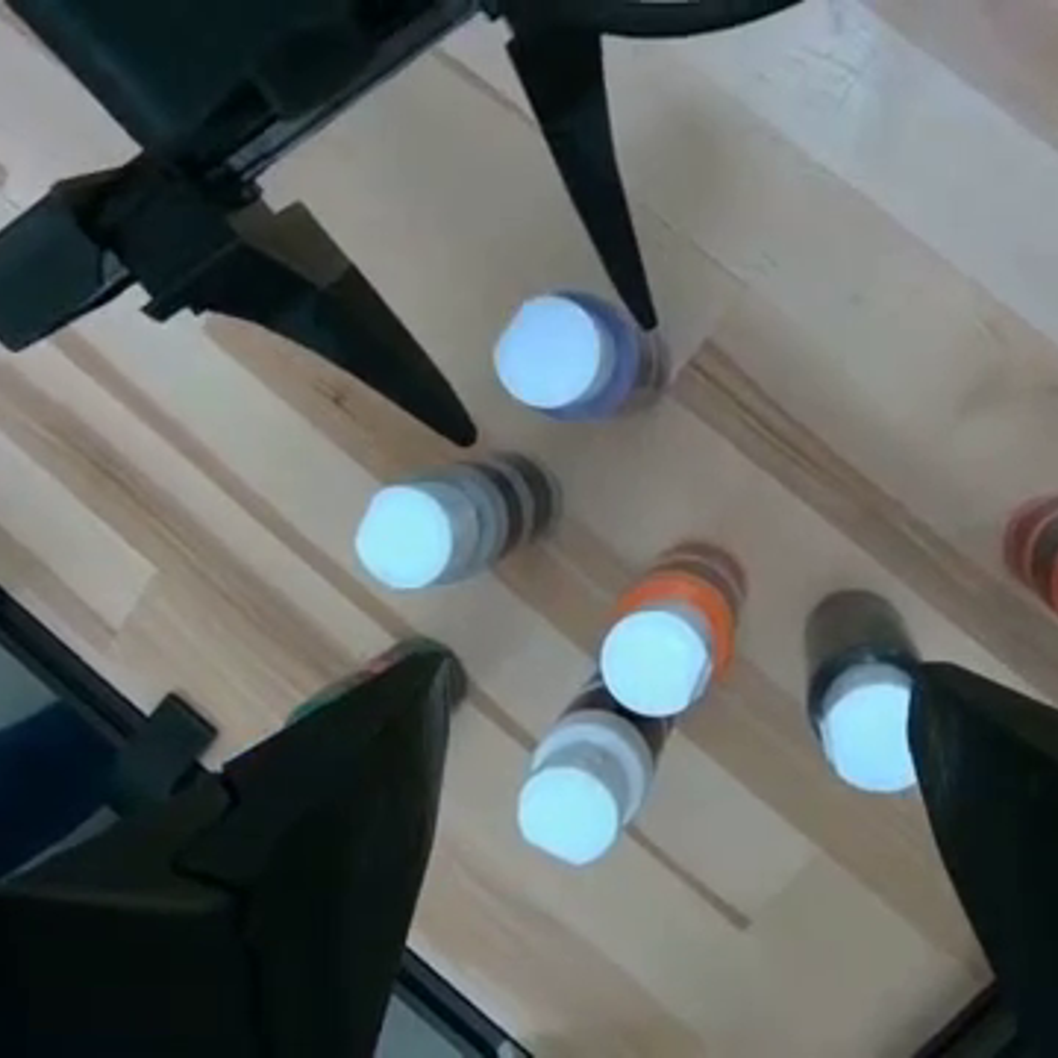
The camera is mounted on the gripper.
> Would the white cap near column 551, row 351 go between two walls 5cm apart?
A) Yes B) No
A
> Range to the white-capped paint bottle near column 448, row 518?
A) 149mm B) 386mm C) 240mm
C
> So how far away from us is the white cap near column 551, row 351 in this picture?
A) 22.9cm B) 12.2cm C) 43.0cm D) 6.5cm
A
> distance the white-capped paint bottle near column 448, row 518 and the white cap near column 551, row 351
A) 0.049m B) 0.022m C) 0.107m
A
